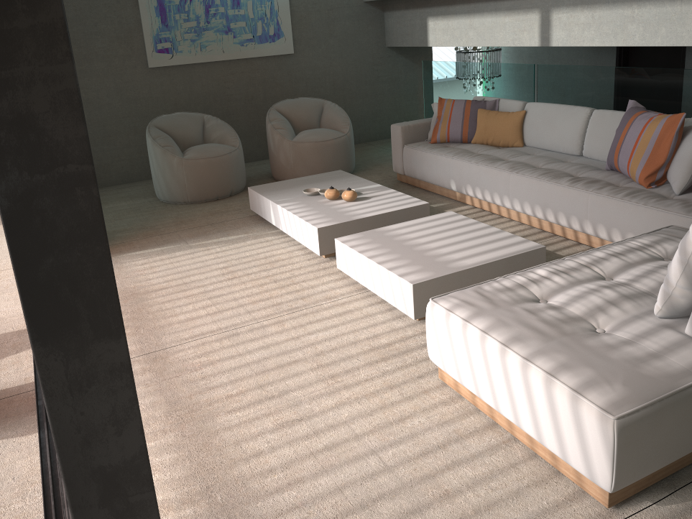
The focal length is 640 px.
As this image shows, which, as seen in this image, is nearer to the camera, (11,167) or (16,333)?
(11,167)

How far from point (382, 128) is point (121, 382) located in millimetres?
7694

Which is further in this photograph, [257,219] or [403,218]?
[257,219]

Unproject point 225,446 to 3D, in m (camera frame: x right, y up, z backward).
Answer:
(-0.47, -0.73, -2.55)

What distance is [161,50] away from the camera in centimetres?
677

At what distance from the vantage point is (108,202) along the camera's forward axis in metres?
6.32

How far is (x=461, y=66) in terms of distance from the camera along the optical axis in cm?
756

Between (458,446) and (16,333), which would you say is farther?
(16,333)

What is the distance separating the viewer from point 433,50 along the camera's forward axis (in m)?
8.51

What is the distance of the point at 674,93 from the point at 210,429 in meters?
4.64

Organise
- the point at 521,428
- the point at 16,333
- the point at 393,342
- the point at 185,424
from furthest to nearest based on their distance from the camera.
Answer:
the point at 16,333 → the point at 393,342 → the point at 185,424 → the point at 521,428

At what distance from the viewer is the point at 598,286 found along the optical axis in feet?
8.85

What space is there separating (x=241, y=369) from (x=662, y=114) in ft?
10.1

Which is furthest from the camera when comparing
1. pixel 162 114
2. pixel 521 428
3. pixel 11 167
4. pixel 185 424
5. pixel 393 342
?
pixel 162 114

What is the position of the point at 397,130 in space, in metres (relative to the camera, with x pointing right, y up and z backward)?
(0.49, 1.23, -5.96)

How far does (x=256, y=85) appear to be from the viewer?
740cm

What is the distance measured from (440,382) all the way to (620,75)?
4076 mm

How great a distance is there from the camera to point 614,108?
5769 millimetres

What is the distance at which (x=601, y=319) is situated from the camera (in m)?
2.48

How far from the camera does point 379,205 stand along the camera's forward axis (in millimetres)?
4636

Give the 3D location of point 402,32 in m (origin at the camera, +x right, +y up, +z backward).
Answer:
(0.70, 2.78, -7.61)

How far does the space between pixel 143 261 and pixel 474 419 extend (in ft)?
9.51

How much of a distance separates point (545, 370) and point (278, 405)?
1.17 meters
